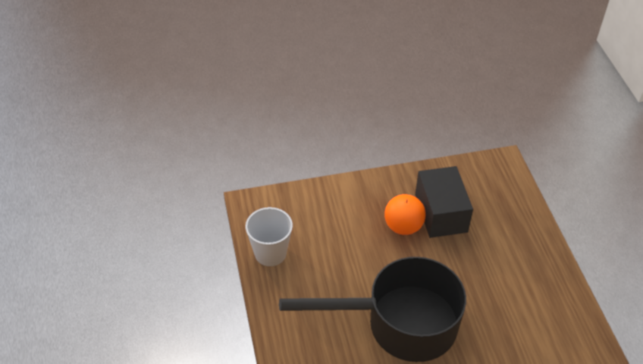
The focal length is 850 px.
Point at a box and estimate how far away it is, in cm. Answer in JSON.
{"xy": [443, 202], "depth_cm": 170.1}
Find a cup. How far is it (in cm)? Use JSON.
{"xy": [269, 231], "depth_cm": 170.7}
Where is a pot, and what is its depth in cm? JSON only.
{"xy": [406, 306], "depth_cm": 162.4}
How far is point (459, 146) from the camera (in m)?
2.802
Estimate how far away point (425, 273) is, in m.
1.617
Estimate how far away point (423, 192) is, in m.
1.737
